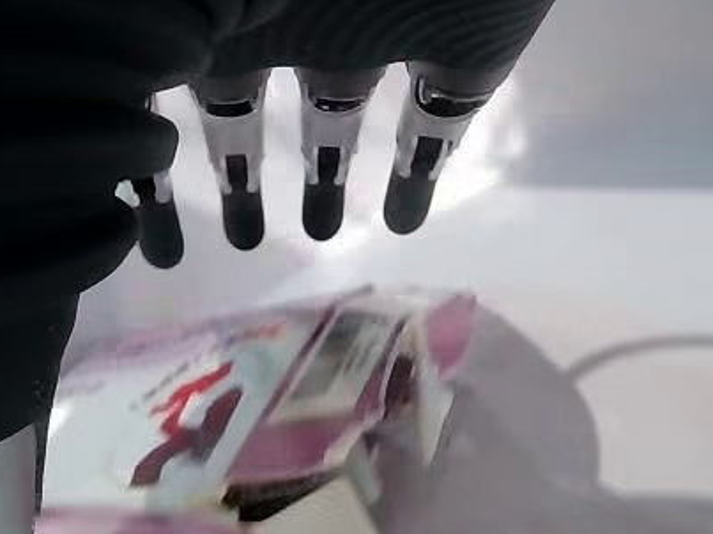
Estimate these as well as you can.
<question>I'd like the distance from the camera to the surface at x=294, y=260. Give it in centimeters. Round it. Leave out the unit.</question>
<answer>23</answer>
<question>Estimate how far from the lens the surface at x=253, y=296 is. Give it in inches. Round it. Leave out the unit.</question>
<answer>9</answer>
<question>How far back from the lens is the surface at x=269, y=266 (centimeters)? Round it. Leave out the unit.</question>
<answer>23</answer>
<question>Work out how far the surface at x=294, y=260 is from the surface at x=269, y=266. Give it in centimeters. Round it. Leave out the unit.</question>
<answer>1</answer>
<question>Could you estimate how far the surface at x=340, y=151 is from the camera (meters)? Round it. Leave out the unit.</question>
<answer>0.12</answer>
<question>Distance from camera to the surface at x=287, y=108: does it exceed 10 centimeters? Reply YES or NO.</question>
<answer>YES</answer>
